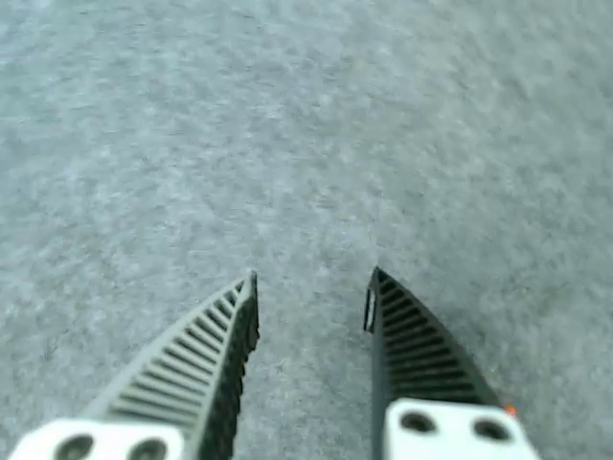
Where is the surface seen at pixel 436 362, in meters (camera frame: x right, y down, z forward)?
(0.028, 0.028, 0.091)

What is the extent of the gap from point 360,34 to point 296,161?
85 millimetres

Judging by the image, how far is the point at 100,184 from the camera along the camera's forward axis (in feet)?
0.732

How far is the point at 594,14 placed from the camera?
0.874ft

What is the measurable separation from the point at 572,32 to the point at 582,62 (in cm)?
2.1

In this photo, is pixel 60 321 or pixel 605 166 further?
pixel 605 166

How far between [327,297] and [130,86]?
15.4cm

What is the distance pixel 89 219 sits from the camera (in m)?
0.220

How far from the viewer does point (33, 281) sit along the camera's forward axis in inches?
8.36

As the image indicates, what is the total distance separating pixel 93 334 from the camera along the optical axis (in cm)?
21.1

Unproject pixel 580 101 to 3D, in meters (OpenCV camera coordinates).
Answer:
(0.162, -0.077, 0.255)

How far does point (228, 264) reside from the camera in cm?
22.2

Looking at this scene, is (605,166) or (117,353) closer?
(117,353)

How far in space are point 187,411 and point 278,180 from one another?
16.3 cm

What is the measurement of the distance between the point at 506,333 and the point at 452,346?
0.154 m

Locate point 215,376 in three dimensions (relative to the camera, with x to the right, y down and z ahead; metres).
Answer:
(-0.018, 0.030, 0.089)

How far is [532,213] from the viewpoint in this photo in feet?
0.787

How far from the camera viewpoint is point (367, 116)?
24.2 centimetres

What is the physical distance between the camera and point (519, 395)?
22.3 cm

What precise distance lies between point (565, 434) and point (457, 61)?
210 mm

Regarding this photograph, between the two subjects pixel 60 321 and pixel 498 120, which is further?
pixel 498 120
